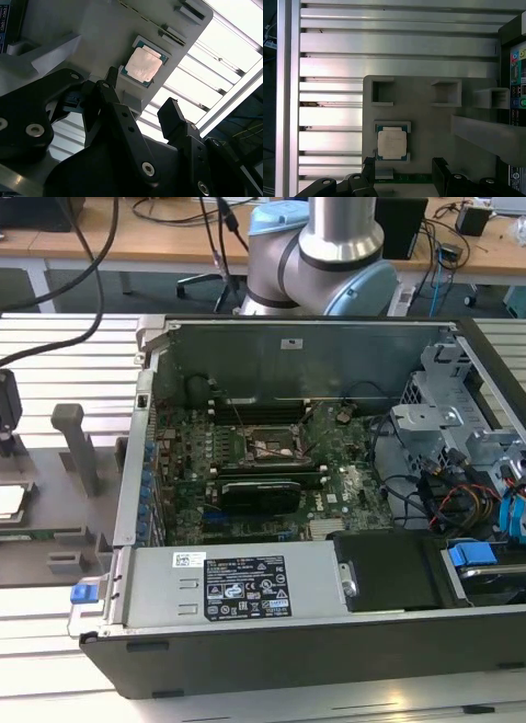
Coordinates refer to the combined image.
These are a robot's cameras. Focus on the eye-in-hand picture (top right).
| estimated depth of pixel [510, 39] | 23.2 centimetres |
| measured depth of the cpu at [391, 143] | 24.2 centimetres |
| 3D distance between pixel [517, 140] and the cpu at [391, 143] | 15.8 centimetres |
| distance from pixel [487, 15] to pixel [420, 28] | 11.4 centimetres |
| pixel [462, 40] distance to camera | 26.5 centimetres |
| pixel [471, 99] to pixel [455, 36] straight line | 10.7 centimetres |
